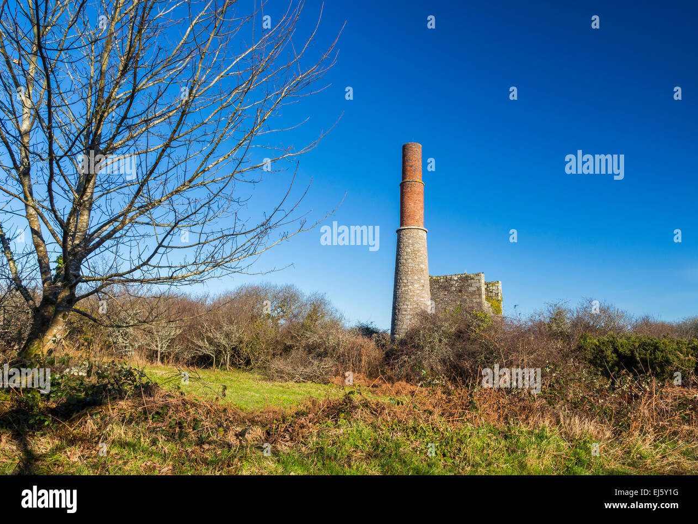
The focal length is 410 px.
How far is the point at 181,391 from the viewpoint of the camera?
6.83 metres

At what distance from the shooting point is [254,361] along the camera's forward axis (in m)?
19.6

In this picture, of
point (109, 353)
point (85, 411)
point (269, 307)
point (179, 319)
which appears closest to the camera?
point (179, 319)

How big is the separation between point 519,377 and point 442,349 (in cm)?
520

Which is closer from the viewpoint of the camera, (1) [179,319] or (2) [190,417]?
(1) [179,319]

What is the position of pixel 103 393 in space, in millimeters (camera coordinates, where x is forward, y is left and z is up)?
(6046, 3638, -1947)

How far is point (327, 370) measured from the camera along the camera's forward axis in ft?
57.5

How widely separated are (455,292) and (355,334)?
559cm

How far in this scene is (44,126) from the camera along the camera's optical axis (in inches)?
146

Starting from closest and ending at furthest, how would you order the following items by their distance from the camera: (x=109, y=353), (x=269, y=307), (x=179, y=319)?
(x=179, y=319)
(x=109, y=353)
(x=269, y=307)

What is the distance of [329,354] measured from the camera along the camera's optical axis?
1859 centimetres

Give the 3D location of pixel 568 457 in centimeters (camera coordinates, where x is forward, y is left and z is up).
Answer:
(602, -325, -290)

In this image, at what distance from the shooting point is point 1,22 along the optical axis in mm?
3362

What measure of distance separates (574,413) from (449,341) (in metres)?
6.94

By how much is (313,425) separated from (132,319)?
315 cm

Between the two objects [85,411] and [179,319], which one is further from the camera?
[85,411]

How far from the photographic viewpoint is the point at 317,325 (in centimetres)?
1994

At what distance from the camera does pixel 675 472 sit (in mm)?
5802

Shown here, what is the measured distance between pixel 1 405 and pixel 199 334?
1483cm

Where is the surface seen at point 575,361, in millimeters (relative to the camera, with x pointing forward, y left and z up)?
(10791, -6001, -2641)

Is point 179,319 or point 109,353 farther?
point 109,353

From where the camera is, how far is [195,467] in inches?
198

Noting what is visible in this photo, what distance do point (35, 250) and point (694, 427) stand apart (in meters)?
10.5
